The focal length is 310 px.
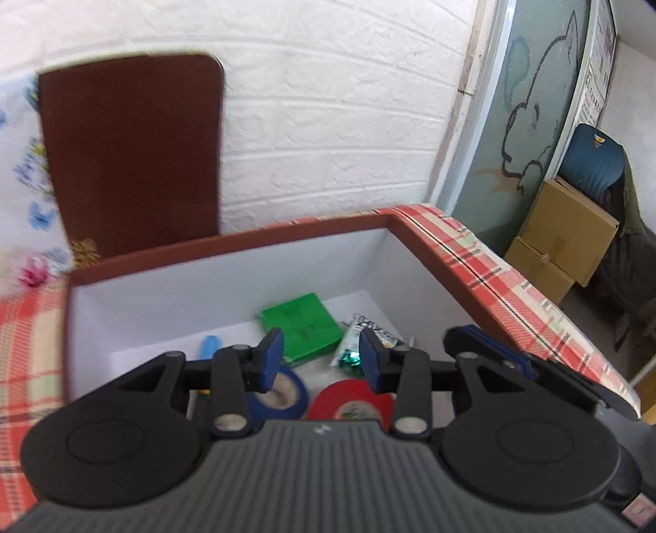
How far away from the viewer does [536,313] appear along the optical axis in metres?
0.373

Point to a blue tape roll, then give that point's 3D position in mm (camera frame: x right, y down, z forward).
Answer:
(287, 396), at (-25, 100, 216)

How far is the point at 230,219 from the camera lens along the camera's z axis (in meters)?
0.424

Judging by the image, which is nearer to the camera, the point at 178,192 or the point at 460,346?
the point at 460,346

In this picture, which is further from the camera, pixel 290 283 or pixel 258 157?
pixel 258 157

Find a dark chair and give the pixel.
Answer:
(595, 160)

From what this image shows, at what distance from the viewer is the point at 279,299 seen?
0.287m

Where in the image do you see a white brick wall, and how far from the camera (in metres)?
[328, 103], 0.395 metres

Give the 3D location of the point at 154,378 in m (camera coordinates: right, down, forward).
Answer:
(-0.051, 0.035, 0.079)

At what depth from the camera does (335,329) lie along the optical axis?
27.6 cm

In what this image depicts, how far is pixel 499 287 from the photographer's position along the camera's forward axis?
405 mm

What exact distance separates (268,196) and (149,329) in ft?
0.884

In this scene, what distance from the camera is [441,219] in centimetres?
53.4

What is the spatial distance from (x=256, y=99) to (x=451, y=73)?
404mm

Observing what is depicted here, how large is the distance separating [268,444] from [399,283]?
250mm

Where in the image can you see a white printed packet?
[354, 335]

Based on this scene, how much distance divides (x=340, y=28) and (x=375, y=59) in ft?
0.273

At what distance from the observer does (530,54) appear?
1.748 feet

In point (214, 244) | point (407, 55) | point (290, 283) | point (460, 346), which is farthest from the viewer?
point (407, 55)

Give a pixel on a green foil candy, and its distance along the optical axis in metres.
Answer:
(351, 361), 0.257 metres

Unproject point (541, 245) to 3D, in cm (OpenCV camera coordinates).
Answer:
(89.1, -7.5, 99.3)

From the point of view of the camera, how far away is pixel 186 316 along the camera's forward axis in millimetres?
242

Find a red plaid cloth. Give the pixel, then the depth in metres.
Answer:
(513, 271), 0.445 metres
